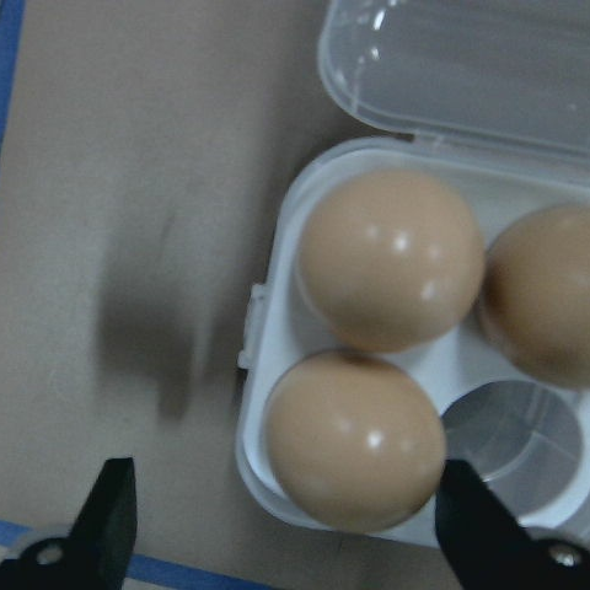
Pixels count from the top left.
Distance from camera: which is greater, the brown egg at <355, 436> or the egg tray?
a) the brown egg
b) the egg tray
b
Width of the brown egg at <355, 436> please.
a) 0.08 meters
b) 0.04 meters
b
